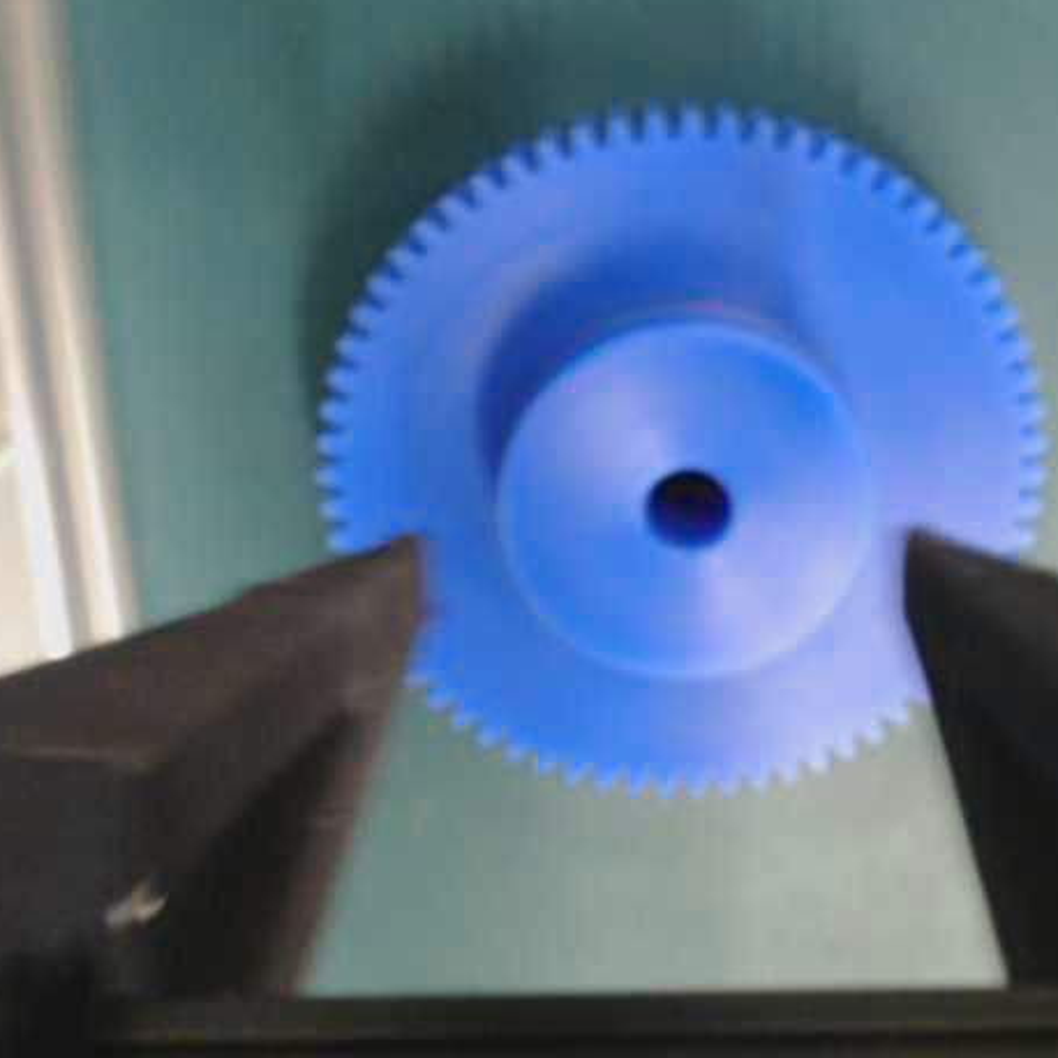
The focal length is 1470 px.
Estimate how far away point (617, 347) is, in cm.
19.5
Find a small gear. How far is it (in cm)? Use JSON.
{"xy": [682, 507], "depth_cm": 20.9}
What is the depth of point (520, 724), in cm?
22.4
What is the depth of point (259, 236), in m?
0.211
